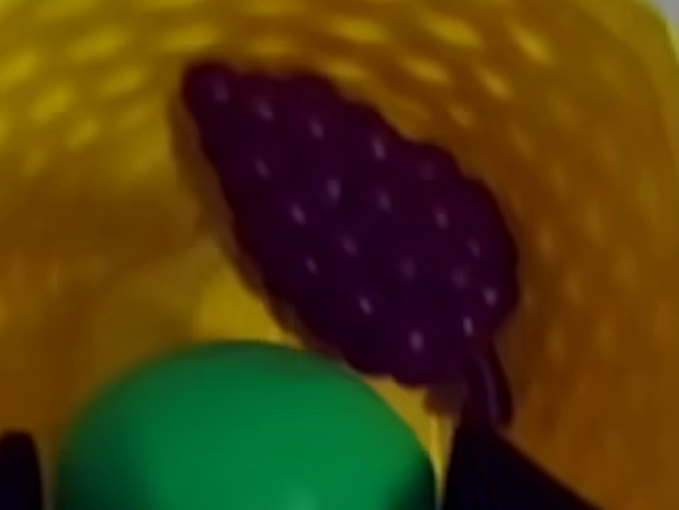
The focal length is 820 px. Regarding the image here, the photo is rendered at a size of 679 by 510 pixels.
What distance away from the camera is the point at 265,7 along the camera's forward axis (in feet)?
0.759

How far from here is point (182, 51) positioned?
24.2 cm

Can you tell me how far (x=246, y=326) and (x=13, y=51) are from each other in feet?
0.395

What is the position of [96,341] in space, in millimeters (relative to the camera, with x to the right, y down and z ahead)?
(-82, 30, 267)

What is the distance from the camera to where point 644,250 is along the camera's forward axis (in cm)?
20.9

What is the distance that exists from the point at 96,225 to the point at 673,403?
7.34 inches

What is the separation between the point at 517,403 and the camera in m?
0.262

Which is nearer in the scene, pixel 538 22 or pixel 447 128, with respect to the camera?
pixel 538 22

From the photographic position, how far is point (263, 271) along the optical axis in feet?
0.812

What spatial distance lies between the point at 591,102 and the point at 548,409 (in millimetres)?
97

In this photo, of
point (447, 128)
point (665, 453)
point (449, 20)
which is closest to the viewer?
point (665, 453)

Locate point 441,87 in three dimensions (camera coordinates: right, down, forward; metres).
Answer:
(0.032, -0.051, 0.247)

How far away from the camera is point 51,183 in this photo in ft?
0.795

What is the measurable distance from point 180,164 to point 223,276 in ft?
0.132

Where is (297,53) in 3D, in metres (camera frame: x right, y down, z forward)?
(-0.012, -0.062, 0.249)

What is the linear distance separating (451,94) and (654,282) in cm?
8.6

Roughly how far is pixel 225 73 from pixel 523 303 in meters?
0.119

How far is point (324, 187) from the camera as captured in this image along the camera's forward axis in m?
0.244

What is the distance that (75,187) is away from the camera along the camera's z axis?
25.3cm

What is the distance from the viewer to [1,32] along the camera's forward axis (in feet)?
0.628

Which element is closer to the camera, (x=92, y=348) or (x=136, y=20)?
(x=136, y=20)

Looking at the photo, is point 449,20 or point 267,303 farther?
point 267,303

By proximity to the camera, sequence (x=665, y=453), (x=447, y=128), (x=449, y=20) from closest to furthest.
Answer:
(x=665, y=453) < (x=449, y=20) < (x=447, y=128)
